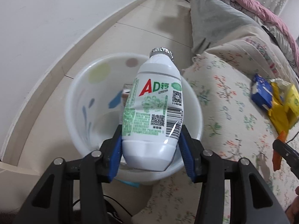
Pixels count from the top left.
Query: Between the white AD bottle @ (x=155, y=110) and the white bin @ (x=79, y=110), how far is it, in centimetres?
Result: around 12.7 cm
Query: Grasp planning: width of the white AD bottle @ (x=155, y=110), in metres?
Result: around 0.051 m
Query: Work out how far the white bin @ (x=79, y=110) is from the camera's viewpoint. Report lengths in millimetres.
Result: around 172 mm
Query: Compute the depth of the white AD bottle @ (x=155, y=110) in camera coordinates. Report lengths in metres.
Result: around 0.105 m
